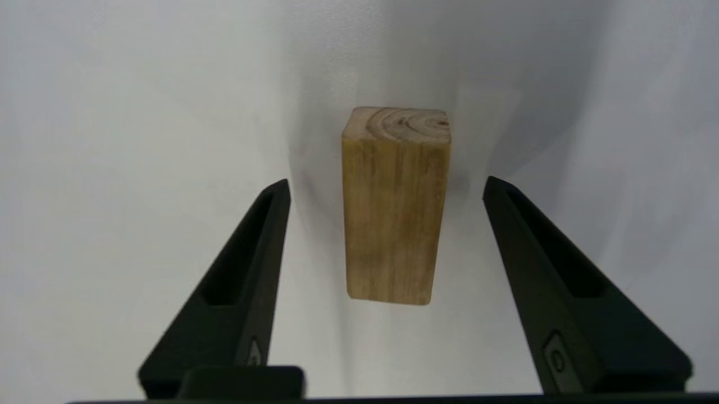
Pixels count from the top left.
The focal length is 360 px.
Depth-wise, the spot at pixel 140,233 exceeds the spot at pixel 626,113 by 52mm.
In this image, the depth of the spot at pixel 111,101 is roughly 127mm.
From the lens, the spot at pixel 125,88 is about 124mm away.
